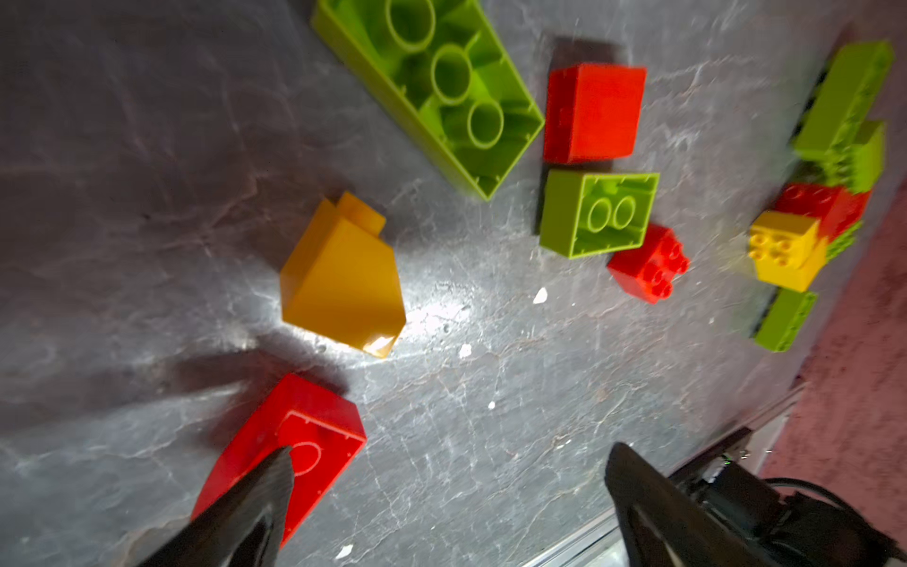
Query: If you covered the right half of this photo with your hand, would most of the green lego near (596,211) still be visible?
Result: No.
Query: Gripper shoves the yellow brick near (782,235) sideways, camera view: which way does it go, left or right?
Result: Right.
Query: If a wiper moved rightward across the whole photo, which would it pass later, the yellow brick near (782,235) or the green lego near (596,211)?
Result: The yellow brick.
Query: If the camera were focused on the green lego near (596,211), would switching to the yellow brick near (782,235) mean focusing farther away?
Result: Yes.
